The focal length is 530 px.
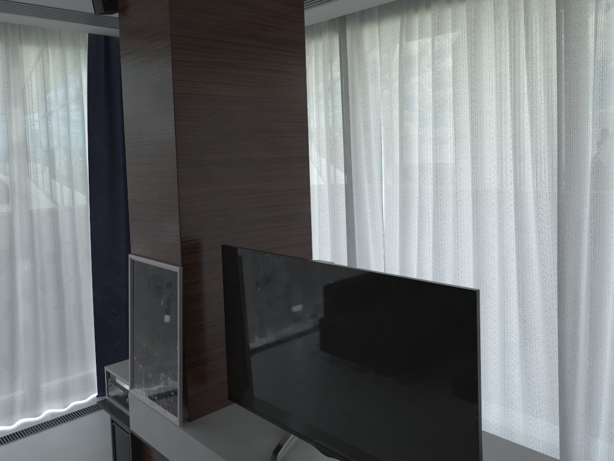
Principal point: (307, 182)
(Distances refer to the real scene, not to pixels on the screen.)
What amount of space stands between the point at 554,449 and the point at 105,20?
11.5 ft

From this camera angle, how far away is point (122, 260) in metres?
3.83

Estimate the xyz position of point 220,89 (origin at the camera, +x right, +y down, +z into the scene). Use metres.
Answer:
(-0.40, -0.43, 2.44)

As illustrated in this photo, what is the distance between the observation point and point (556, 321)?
8.66 ft

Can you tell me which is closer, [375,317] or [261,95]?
[375,317]

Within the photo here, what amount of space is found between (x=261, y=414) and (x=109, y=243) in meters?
2.07

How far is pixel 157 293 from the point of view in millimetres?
2472

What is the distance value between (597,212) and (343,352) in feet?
4.57

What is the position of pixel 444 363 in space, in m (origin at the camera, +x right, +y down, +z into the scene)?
(0.40, 0.52, 1.54)

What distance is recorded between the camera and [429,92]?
3135 mm

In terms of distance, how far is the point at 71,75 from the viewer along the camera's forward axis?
3629mm

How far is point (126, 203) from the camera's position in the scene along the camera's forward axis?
12.9 ft

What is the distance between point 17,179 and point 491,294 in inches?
118

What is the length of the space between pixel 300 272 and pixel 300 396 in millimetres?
480

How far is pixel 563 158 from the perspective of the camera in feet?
8.32

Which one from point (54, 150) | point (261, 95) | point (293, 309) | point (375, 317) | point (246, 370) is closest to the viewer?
point (375, 317)

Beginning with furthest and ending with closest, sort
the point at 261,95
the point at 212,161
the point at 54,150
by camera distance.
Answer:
the point at 54,150
the point at 261,95
the point at 212,161

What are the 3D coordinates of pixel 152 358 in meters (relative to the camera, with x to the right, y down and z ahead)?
(-0.74, 0.83, 2.52)

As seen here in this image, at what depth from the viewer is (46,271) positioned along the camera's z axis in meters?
3.55

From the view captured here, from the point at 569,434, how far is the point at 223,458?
1719 mm

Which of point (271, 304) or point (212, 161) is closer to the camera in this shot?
point (271, 304)

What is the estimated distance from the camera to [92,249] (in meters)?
3.71

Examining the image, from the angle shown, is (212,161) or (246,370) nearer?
(246,370)
